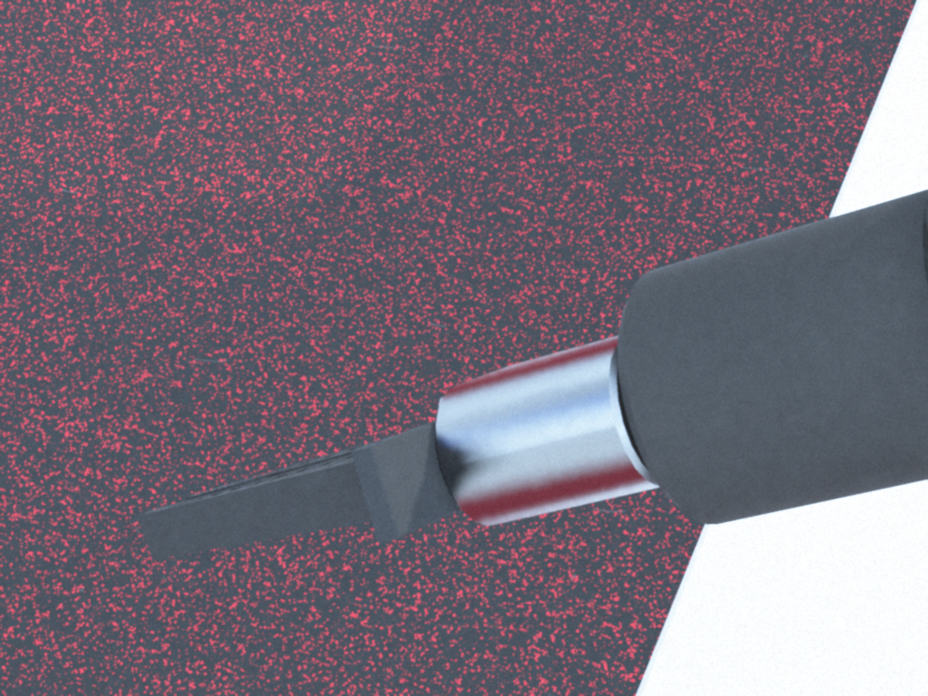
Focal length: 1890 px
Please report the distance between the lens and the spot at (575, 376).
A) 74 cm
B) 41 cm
B)

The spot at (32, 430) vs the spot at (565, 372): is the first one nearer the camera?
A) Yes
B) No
B)

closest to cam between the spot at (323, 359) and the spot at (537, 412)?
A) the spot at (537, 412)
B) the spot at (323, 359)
A)

